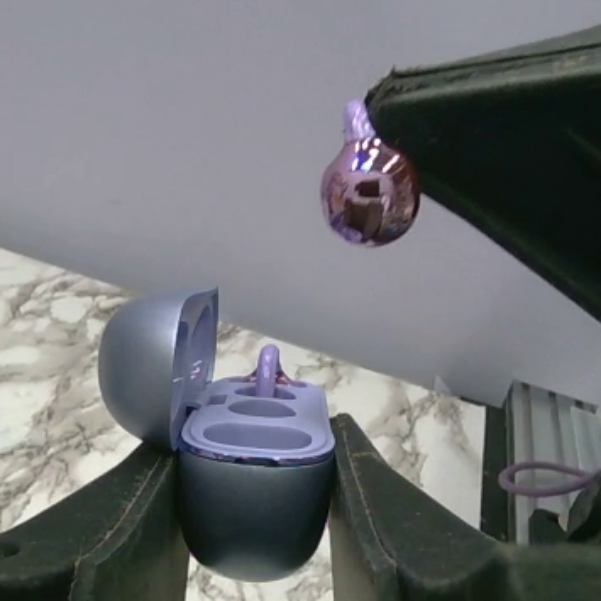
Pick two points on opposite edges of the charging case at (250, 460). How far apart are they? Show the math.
Physical size ≈ 5.2 cm
Opposite edges: (156, 297), (308, 559)
Size in pixels = sqrt((308 - 156)^2 + (559 - 297)^2) = 303 px
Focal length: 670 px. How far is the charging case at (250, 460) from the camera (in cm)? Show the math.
Depth = focal length * physical size / size in pixels = 670 * 5.2 / 303 = 11.5 cm
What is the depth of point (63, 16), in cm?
67.1
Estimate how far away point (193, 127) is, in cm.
68.6
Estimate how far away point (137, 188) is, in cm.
73.5
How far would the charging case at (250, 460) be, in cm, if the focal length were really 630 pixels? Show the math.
Depth = focal length * physical size / size in pixels = 630 * 5.2 / 303 = 10.8 cm
